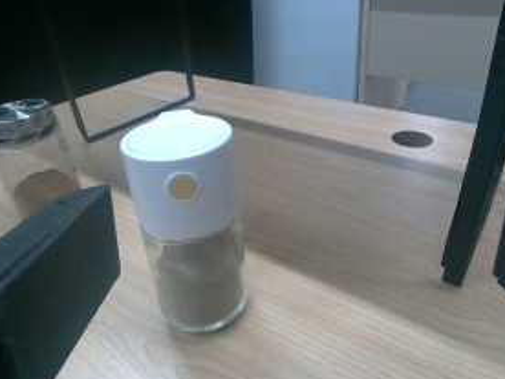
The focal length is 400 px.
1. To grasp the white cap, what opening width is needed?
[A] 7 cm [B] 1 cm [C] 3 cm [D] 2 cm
[A] 7 cm
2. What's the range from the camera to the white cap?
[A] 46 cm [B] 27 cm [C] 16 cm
[B] 27 cm
